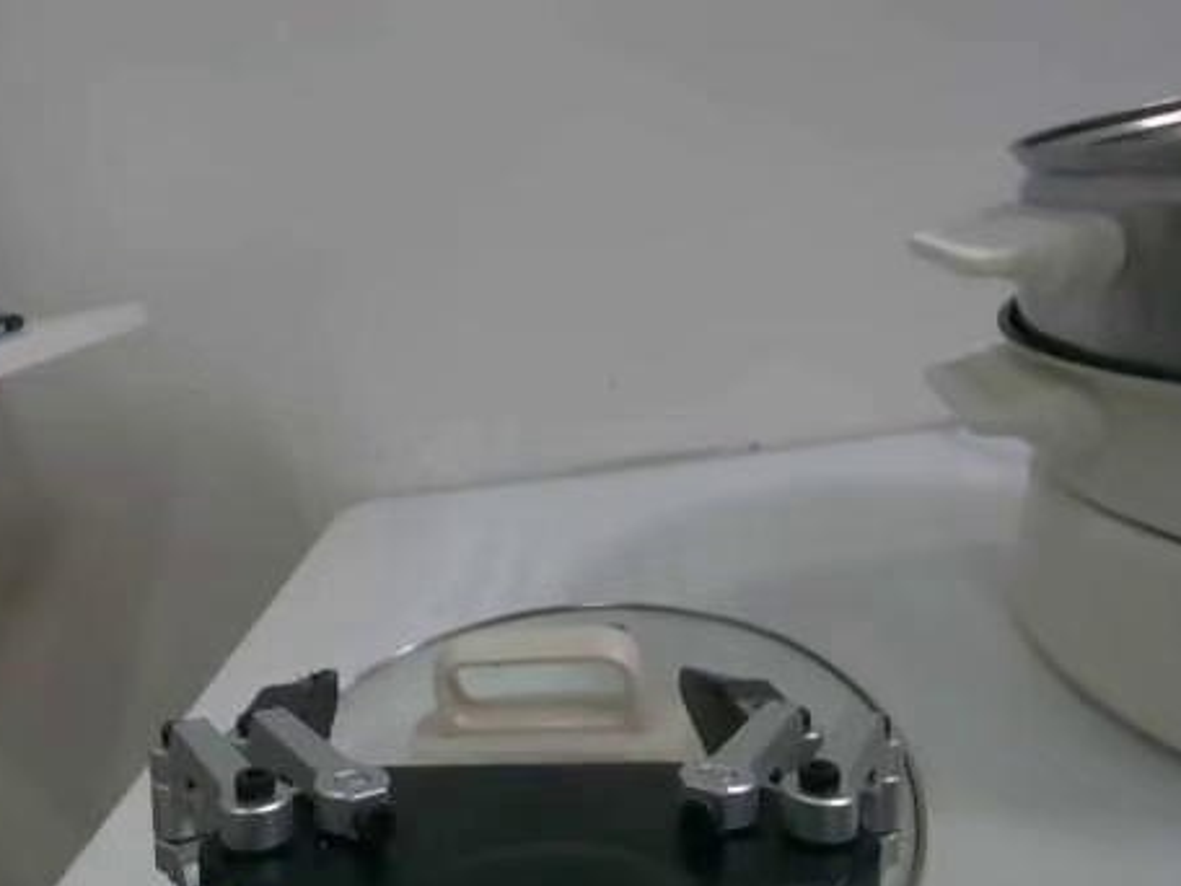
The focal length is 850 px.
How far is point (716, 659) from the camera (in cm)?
42.5
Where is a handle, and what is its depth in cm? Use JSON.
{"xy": [1055, 249], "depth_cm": 28.1}
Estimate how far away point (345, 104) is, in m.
0.652
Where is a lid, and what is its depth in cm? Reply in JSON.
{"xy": [397, 700], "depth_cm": 44.4}
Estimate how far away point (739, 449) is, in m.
0.690
